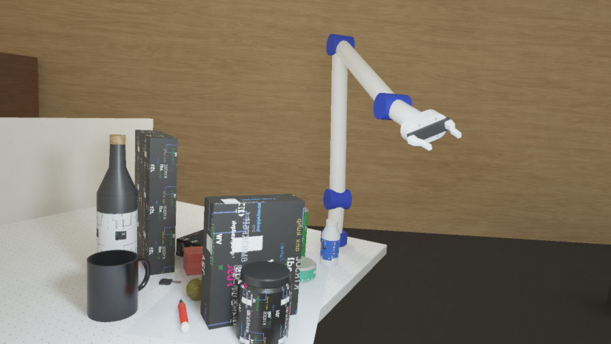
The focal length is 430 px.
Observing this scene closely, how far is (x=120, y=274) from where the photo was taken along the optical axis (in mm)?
718

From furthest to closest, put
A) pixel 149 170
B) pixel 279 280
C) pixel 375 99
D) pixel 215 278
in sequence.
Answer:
pixel 375 99 > pixel 149 170 > pixel 215 278 > pixel 279 280

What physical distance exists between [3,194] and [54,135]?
217mm

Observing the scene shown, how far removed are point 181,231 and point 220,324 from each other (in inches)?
22.23

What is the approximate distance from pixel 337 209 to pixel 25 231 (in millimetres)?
843

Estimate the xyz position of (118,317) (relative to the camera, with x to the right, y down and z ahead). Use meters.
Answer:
(-0.319, 0.247, 0.728)

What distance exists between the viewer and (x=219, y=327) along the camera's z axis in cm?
72.9

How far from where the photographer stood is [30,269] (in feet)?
2.98

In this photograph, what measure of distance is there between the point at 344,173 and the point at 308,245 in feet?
0.74

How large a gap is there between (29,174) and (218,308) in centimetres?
85.4

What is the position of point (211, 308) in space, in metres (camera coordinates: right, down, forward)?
(-0.157, 0.229, 0.715)

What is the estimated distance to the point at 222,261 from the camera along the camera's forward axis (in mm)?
710

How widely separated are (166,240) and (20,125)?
624 millimetres

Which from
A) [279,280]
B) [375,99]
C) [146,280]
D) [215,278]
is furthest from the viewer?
[375,99]

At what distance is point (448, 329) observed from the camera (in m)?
2.05

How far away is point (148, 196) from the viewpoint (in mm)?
901

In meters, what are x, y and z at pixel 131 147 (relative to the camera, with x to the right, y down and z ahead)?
(-0.631, -0.088, 1.545)

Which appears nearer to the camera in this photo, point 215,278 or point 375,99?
point 215,278

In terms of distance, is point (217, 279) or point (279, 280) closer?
point (279, 280)

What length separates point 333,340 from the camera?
1876 mm

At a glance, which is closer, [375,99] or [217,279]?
[217,279]

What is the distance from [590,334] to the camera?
210.1 centimetres

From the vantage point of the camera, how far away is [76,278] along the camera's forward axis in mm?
879
